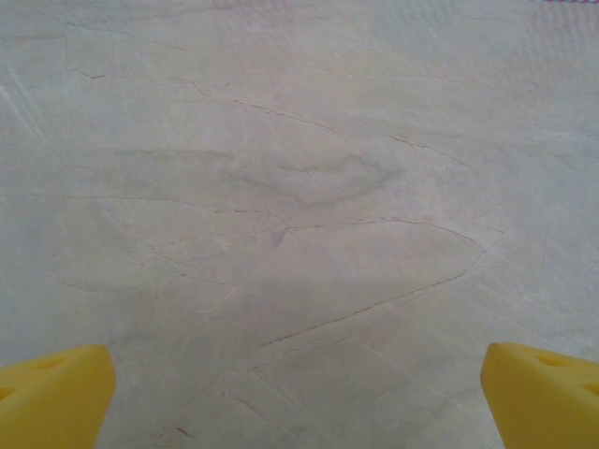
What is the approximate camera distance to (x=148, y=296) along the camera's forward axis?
0.515ft

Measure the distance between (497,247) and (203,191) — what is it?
0.500 feet

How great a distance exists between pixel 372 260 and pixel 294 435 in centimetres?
8.2

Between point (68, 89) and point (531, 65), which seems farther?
point (531, 65)

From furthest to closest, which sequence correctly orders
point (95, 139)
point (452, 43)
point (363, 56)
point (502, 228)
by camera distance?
point (452, 43), point (363, 56), point (95, 139), point (502, 228)

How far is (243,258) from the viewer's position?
17.1 cm

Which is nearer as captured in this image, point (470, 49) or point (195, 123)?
point (195, 123)

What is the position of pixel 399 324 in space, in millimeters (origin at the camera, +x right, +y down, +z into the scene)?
(45, 42, 156)

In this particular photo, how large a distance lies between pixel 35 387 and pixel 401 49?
311 mm

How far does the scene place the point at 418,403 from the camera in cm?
13.8

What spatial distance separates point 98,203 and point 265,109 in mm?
114

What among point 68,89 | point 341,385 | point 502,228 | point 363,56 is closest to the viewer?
point 341,385

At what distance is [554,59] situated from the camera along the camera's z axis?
0.972 feet

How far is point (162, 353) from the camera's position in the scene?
14.4cm

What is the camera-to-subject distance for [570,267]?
0.178 metres

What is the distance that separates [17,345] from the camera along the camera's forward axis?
0.142 m

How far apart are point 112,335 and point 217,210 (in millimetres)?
74

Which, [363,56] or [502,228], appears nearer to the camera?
[502,228]

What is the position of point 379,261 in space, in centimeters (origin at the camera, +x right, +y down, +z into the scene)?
(4.0, 1.7, 17.4)

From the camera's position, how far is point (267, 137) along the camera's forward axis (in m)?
0.220

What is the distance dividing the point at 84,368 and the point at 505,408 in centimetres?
10.0

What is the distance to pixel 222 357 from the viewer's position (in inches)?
5.67

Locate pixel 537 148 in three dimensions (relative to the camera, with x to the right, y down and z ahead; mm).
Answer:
(153, -49, 229)
